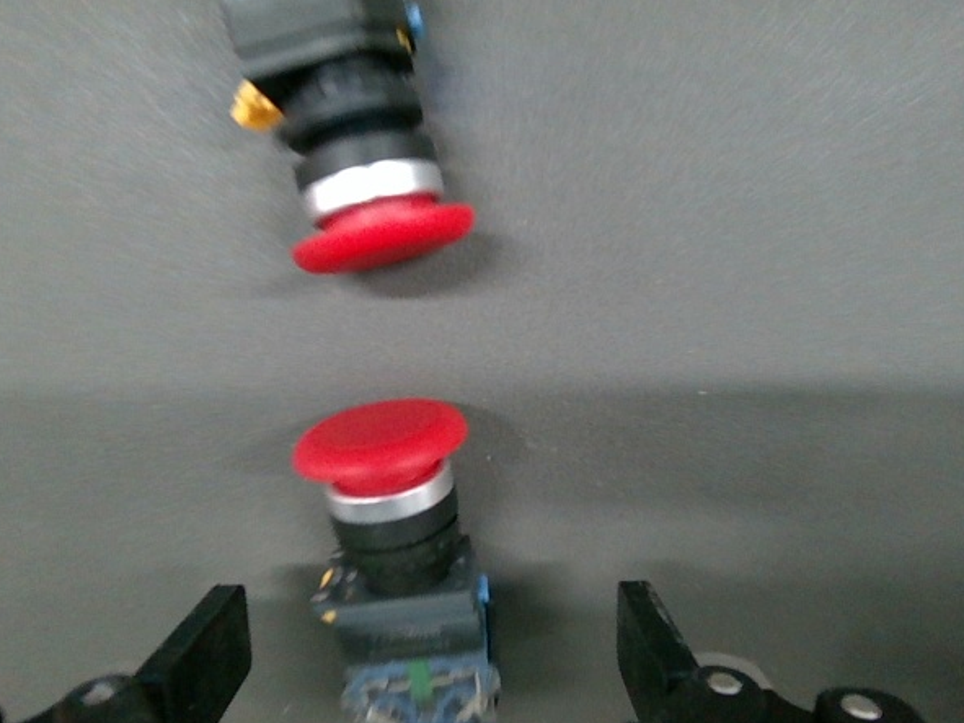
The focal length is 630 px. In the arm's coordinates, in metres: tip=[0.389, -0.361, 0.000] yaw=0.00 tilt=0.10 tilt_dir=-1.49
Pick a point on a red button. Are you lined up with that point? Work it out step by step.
Red button: at (384, 447)
Spot straight below the gripper: (435, 624)
Error right in the image ≈ -0.008 m
Error up in the image ≈ 0.053 m
Image right, in the arm's axes = (cos(yaw), sin(yaw)) = (cos(0.00), sin(0.00)) = (1.000, 0.000)
Image up, in the arm's axes = (-sin(yaw), cos(yaw)) = (0.000, 1.000)
Move = error right · image right + error up · image up = -0.008 · (1.000, 0.000) + 0.053 · (0.000, 1.000) = (-0.008, 0.053) m
New position = tip + move = (0.389, -0.361) + (-0.008, 0.053) = (0.381, -0.308) m
Length of the move = √((-0.008)² + 0.053²) = 0.054 m
Lined up (within 0.02 m)? 0.054 ≥ 0.02, so no
